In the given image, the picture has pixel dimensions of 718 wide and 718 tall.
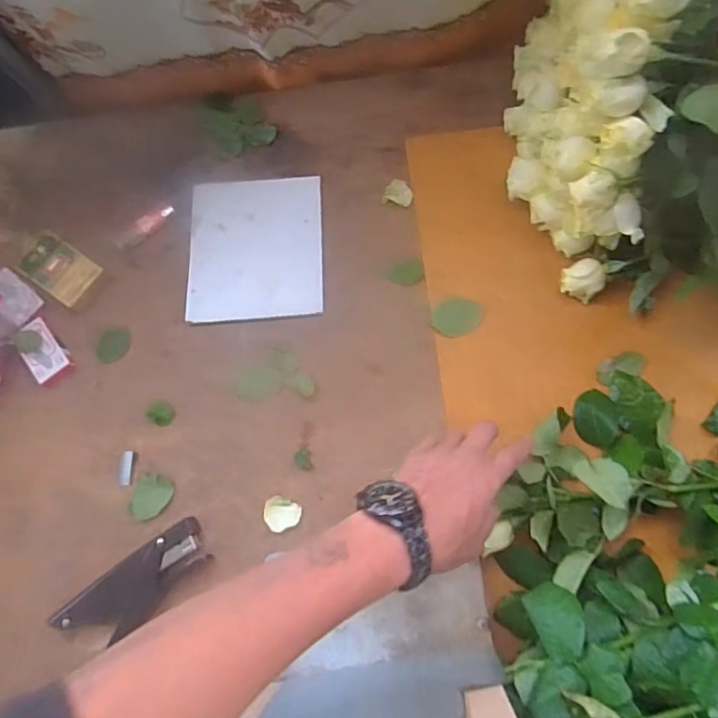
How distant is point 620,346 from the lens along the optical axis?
565 millimetres

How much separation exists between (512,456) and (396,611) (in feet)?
0.634

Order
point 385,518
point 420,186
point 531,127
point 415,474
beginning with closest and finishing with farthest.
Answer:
point 385,518 → point 415,474 → point 531,127 → point 420,186

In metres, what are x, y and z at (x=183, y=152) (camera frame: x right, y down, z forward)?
(-0.217, -0.263, 0.671)

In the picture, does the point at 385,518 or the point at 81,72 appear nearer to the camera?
the point at 385,518

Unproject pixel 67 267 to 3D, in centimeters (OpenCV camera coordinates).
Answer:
(-32.9, -11.0, 63.7)

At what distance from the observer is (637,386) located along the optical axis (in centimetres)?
55.1

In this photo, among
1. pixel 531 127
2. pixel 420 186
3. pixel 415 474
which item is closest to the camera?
pixel 415 474

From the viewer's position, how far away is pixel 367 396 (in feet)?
1.935

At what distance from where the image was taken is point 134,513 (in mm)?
594

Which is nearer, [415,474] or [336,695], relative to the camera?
[415,474]

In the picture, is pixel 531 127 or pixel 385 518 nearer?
pixel 385 518

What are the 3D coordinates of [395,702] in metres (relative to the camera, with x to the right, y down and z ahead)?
(0.034, 0.282, 0.479)

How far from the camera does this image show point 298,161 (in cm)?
64.6

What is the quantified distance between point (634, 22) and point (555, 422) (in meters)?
0.367

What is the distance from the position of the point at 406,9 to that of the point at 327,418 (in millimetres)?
473

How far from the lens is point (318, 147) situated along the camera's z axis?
64.4 centimetres

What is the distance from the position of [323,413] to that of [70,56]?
50.9cm

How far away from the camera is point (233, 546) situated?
57.2cm

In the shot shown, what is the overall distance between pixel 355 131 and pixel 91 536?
0.533 metres

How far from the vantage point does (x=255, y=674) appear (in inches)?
12.33

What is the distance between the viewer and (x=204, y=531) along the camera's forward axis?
58.0cm

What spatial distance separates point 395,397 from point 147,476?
0.887 feet
